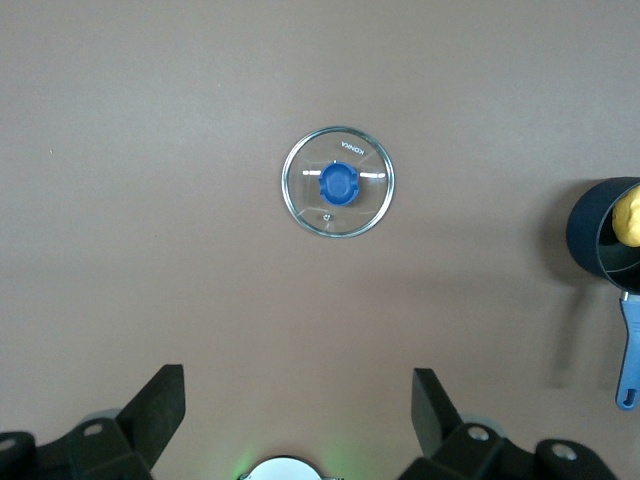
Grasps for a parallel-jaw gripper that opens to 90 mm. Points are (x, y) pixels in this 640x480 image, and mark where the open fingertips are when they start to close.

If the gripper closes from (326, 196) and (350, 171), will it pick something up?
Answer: No

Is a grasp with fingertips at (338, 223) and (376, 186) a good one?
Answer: No

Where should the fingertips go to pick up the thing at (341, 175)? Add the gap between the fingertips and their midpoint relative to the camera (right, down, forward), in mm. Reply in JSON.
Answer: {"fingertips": [[314, 193], [362, 172]], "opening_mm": 79, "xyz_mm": [22, -92, 577]}

